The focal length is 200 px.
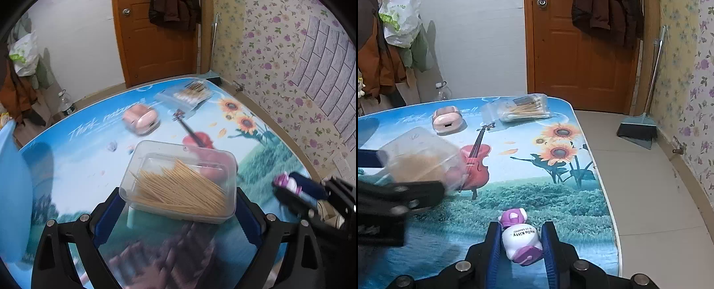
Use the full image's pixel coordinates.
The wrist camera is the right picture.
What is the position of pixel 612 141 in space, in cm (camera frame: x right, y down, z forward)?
(51.8, -3.0, 130.0)

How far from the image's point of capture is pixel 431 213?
0.445 feet

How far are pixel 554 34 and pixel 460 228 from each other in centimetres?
154.4

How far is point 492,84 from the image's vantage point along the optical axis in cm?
160.0

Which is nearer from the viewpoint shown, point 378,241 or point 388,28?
point 378,241

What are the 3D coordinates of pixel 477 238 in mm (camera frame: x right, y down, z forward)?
(-39, 63, 120)

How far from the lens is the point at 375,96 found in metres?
0.955

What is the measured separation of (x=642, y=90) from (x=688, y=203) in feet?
3.143

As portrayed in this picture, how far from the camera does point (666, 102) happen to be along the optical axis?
1200mm

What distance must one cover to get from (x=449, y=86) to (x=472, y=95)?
224 mm

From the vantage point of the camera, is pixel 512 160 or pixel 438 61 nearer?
pixel 512 160

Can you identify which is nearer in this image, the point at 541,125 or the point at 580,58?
the point at 541,125

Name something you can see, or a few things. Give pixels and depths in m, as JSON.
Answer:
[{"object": "pink case", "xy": [447, 119], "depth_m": 0.236}, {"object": "table", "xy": [552, 199], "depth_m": 0.154}]

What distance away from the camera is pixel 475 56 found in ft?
4.792

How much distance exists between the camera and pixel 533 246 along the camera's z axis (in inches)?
4.02

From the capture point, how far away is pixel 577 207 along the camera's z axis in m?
0.146

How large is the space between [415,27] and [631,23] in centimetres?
141.8

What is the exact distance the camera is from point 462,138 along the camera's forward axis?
0.782ft
